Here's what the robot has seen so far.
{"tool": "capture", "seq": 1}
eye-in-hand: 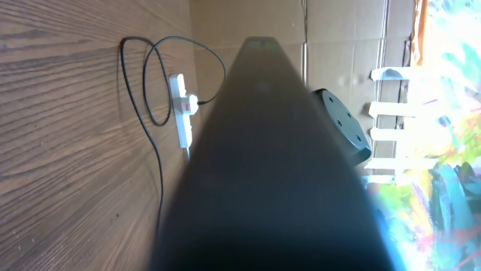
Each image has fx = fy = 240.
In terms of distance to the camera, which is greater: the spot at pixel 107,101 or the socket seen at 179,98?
The socket seen at 179,98 is more distant.
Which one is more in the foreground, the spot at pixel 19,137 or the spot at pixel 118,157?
The spot at pixel 19,137 is closer.
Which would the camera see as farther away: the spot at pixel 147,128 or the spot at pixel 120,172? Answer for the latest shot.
The spot at pixel 147,128.
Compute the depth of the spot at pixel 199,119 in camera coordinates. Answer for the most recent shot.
1011 mm, roughly.
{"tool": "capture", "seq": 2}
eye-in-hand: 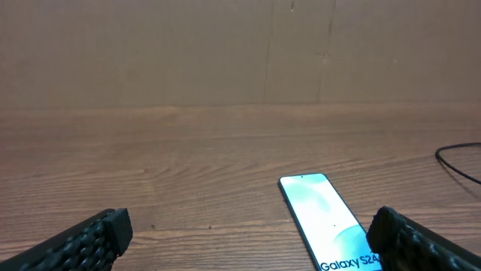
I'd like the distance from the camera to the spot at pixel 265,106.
Looks like 613 mm.
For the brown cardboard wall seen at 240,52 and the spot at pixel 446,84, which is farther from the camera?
The spot at pixel 446,84 is the more distant one.
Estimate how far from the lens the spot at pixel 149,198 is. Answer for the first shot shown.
I'd estimate 465 mm.
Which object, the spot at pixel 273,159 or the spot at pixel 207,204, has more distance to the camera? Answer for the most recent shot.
The spot at pixel 273,159 sits farther back.
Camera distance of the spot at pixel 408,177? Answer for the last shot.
Estimated at 389 mm.
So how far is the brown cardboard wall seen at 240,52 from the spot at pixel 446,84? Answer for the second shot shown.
approx 587 mm
